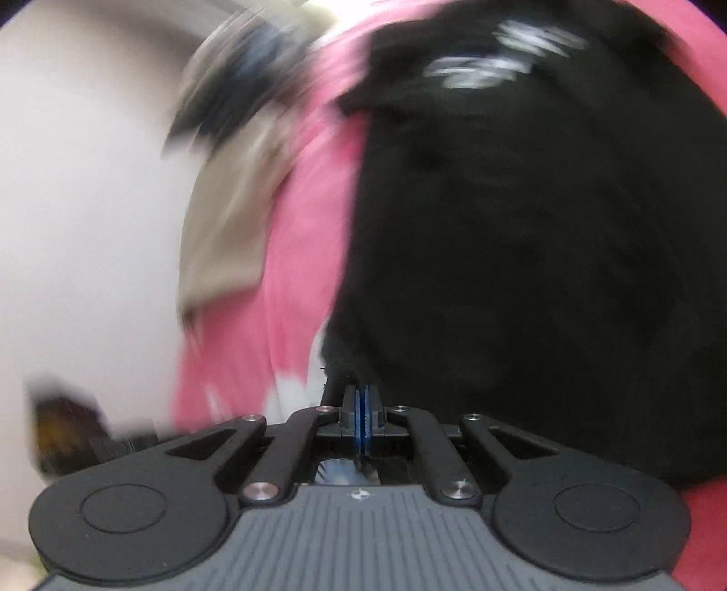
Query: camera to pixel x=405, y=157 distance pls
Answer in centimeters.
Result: 24.8 cm
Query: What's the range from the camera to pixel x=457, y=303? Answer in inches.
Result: 7.4 in
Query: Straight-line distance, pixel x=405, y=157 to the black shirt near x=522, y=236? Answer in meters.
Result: 0.123 m
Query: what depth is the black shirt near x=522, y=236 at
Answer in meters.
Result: 0.173 m
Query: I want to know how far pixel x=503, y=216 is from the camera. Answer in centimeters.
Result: 18.3 cm
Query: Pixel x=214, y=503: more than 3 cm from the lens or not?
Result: Yes
